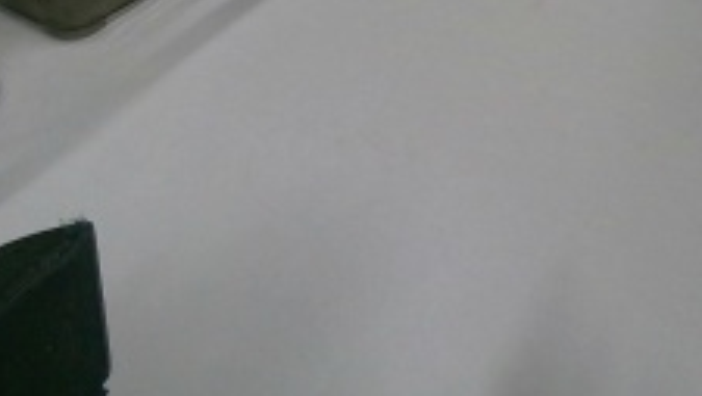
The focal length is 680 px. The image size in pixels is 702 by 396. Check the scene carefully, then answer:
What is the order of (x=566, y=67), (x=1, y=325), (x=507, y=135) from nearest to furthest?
(x=1, y=325) → (x=507, y=135) → (x=566, y=67)

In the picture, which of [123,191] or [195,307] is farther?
[123,191]

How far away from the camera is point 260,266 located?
0.169 meters

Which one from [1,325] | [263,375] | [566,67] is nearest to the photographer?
[1,325]

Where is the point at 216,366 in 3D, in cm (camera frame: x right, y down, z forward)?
(-3.0, 3.7, 15.0)

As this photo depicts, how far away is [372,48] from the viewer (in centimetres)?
23.0

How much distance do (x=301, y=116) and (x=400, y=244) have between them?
54mm

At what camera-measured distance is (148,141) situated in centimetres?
19.3

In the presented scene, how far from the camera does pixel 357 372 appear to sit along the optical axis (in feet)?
0.497

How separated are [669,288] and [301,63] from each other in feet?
0.422

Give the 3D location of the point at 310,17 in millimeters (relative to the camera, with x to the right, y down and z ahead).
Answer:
(-14, -63, 238)

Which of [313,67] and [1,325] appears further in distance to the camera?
[313,67]

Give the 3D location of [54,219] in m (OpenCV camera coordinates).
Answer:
(-0.075, 0.006, 0.173)

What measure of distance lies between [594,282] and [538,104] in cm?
6.8

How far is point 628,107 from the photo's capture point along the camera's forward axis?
0.722ft

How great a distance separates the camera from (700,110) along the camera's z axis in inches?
8.76

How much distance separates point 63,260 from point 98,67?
15.2 centimetres

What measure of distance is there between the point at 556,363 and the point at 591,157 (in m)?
0.073

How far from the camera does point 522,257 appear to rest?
0.177m

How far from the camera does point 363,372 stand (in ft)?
0.498

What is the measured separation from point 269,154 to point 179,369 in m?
0.069

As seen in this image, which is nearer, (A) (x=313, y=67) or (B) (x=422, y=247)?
(B) (x=422, y=247)

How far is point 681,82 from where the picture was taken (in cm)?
23.2
